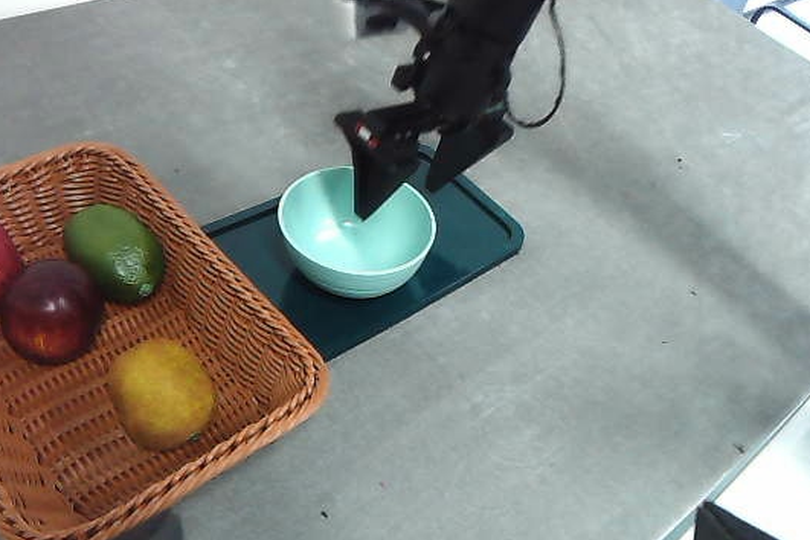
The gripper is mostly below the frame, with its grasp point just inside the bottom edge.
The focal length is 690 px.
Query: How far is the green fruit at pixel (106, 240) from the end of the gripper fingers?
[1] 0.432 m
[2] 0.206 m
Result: [1] 0.432 m
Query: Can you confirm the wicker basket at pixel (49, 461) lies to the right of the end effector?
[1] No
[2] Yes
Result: [1] No
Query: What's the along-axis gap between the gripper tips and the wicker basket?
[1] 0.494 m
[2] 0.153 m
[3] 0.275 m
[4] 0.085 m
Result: [3] 0.275 m
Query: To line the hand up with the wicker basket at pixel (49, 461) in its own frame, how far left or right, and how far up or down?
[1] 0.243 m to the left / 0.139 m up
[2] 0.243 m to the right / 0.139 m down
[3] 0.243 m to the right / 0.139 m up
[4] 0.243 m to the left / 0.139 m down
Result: [4] 0.243 m to the left / 0.139 m down
